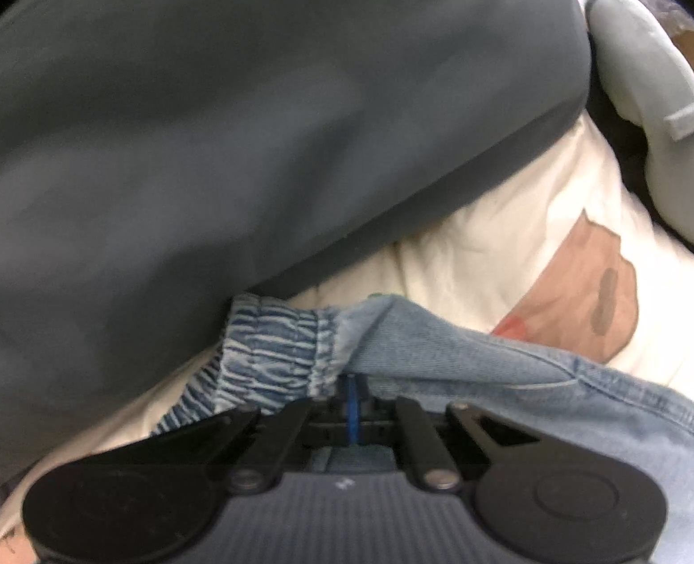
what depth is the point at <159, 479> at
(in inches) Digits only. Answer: 2.0
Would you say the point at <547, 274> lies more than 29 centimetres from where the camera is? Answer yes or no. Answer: no
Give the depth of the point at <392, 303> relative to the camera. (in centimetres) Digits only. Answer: 13.6
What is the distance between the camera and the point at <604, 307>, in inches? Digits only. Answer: 6.4
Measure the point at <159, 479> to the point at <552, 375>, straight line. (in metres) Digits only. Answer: 0.157
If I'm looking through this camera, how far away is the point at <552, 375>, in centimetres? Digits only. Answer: 12.9
